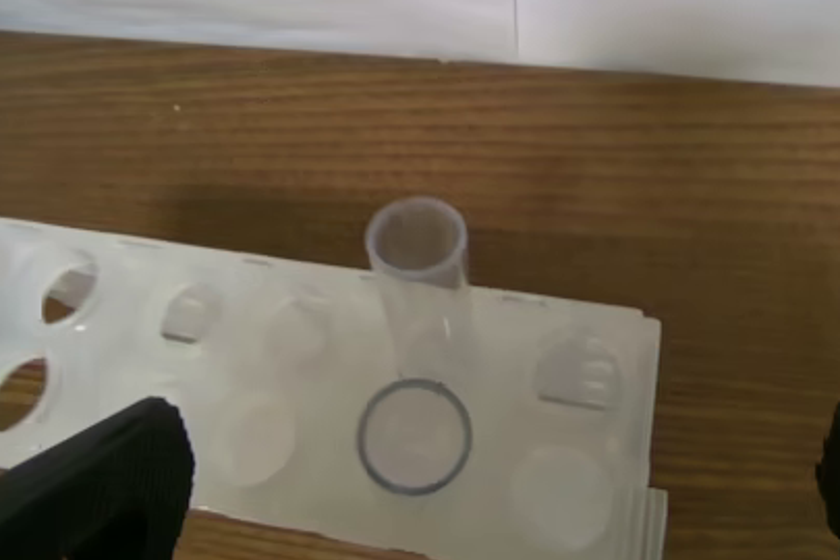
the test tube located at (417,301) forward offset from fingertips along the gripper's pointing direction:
4.6cm.
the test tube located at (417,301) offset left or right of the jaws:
1.9cm left.
